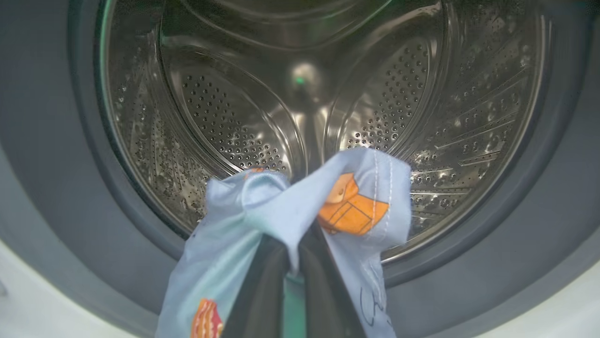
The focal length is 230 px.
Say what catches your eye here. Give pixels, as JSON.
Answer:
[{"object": "perforated steel drum", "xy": [225, 121]}]

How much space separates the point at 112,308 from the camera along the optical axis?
0.390ft

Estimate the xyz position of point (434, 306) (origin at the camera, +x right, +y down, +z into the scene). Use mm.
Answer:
(100, 105, 170)

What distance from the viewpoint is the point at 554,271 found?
126 mm

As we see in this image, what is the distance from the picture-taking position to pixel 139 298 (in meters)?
0.14

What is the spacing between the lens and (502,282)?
149 mm

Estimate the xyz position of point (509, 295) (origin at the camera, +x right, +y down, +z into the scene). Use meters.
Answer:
(0.134, 0.084, 0.142)

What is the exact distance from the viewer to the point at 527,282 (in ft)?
0.45

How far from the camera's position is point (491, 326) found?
14.4 cm

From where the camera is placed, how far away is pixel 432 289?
0.590 ft

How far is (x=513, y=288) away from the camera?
142mm
